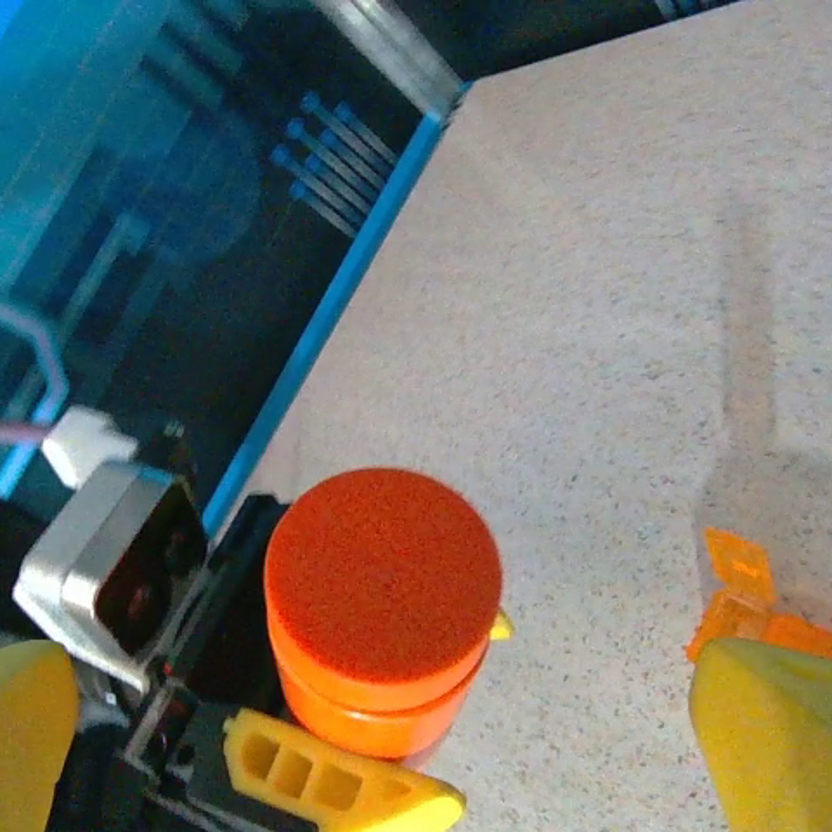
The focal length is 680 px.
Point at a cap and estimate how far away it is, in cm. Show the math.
Location: (380, 572)
Endpoints: (383, 468), (383, 711)
Apparent size = 711 - 468 = 243 px
True size ~ 5.1 cm
Distance = focal length * true size / apparent size = 680 * 5.1 / 243 = 14.3 cm
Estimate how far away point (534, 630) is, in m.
0.41
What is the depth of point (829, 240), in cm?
38.6
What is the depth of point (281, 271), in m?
0.82
